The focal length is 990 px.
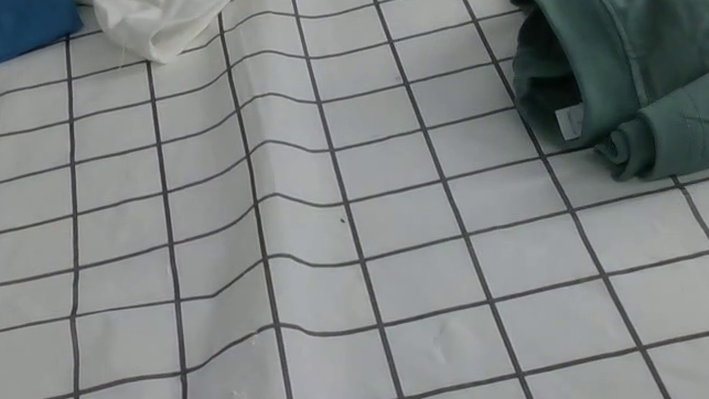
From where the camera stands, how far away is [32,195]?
0.51m

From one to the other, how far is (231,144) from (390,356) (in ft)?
0.52

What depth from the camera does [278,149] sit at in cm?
49.9

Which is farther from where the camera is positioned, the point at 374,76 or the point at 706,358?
the point at 374,76

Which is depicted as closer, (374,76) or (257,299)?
(257,299)

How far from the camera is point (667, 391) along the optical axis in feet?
1.28

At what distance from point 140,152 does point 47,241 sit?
73 mm

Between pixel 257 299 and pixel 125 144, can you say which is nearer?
pixel 257 299

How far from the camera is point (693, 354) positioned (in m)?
0.40

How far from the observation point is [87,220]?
49.4 centimetres

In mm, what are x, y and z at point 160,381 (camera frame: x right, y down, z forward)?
(-83, 78, 417)

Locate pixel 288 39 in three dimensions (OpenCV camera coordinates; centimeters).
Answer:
(-3.8, -9.1, 57.3)

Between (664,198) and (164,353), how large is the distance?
233 millimetres

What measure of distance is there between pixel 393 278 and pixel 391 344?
3.6 centimetres

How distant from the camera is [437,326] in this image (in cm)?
42.1

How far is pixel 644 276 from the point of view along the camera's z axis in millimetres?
430

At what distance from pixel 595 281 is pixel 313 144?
0.16 meters

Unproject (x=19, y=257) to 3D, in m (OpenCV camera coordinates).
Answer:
(-0.165, 0.028, 0.479)

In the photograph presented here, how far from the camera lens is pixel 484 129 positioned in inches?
19.92

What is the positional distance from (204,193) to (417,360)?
0.496 feet

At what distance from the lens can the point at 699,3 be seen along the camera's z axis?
47.6 cm
